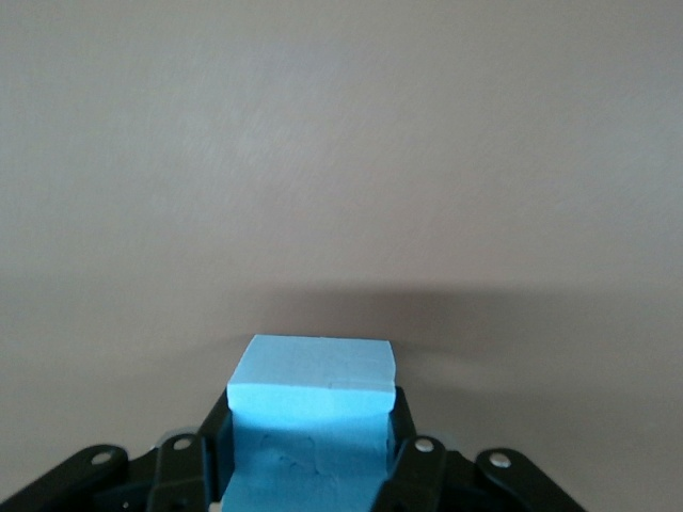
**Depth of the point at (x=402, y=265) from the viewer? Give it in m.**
0.190 m

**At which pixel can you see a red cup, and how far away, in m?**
no red cup visible

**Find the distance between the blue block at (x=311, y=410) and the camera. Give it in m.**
0.136 m

